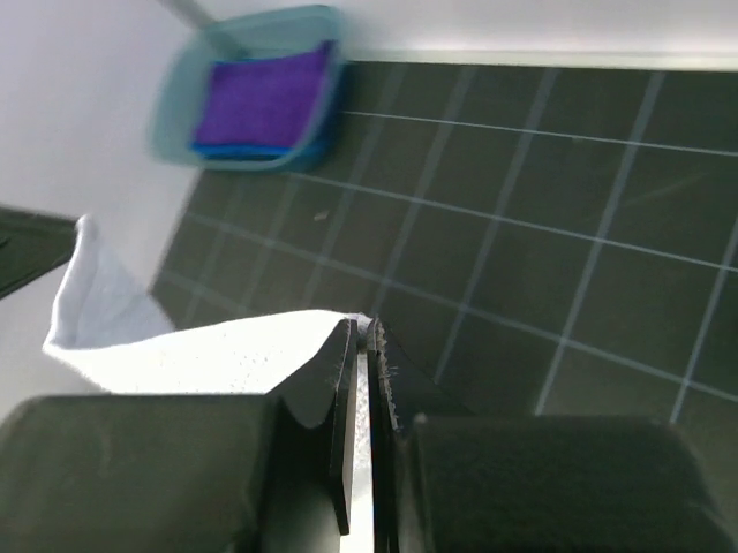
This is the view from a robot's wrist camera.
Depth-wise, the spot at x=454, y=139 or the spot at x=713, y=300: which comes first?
spot at x=713, y=300
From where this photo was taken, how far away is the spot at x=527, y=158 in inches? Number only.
20.0
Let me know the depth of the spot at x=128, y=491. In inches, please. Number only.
1.2
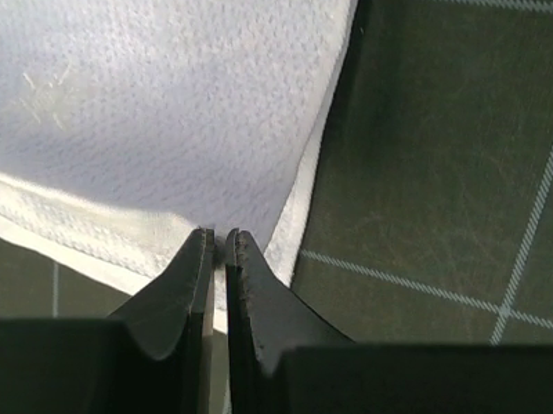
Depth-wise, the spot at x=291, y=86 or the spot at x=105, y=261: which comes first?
spot at x=291, y=86
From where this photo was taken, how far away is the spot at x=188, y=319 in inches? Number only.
3.4
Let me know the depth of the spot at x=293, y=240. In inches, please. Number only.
9.1
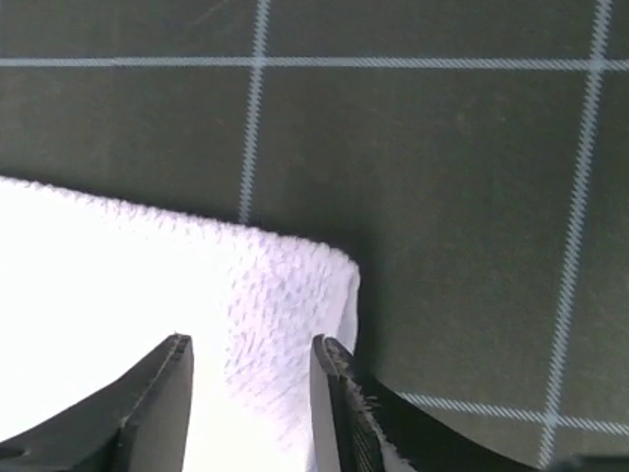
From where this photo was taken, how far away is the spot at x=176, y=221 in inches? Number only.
7.7
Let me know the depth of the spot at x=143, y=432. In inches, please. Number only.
3.3
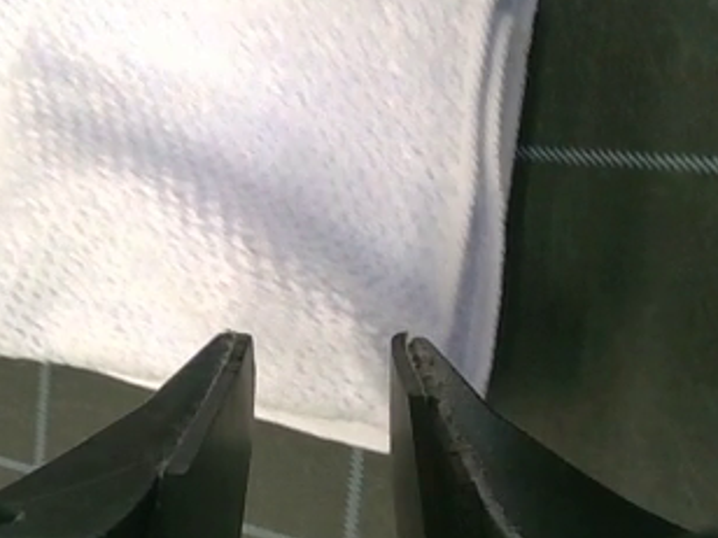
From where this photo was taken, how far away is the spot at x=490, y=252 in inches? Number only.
8.1
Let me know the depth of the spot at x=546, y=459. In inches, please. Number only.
3.8
